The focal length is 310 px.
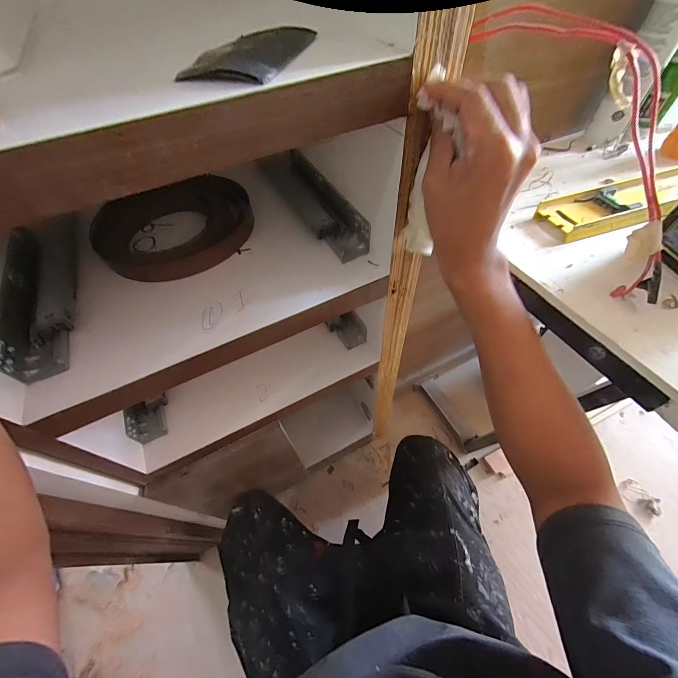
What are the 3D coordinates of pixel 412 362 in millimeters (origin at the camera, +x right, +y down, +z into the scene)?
(211, 68, 889)

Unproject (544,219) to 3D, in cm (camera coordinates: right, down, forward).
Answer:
(23.0, -13.4, 34.6)

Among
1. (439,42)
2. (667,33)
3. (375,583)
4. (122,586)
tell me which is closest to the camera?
(439,42)

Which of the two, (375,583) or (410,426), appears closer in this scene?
(375,583)

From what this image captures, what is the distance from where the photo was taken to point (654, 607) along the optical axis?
7.72 inches

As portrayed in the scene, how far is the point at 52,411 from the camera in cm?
31.2

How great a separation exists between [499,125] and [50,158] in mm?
274

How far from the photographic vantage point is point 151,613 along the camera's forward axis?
30.55 inches

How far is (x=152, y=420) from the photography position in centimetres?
53.7

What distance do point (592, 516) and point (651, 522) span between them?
3.064ft

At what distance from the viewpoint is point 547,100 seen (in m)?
0.421

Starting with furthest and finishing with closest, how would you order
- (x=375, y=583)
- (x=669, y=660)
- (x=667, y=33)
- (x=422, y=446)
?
(x=422, y=446) → (x=375, y=583) → (x=667, y=33) → (x=669, y=660)

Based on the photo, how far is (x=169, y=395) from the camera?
53.9 cm

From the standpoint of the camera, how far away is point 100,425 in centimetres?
43.4

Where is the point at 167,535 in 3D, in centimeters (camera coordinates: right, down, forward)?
(-33.7, 38.7, 60.9)

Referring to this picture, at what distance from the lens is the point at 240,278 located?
1.352 feet

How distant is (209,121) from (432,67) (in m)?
0.174

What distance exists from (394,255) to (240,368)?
34.4 centimetres

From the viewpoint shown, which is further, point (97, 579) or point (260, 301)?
point (97, 579)

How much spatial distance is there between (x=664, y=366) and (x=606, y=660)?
0.661ft

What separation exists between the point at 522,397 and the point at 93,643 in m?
1.109

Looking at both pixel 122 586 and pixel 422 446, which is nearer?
pixel 422 446

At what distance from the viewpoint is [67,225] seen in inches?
18.49
